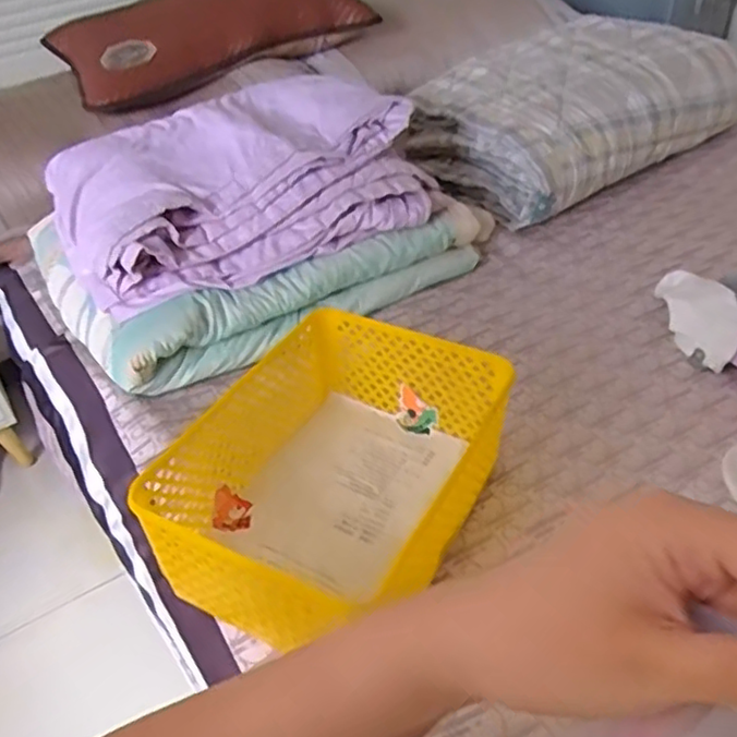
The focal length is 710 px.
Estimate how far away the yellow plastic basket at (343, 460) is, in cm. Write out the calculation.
Endpoints: (204, 611), (484, 351)
True size ≈ 32.1 cm
Apparent size = √((484 - 204)² + (611 - 351)²) = 382 px
Depth = focal length × true size / apparent size = 710 × 32.1 / 382 = 59.7 cm
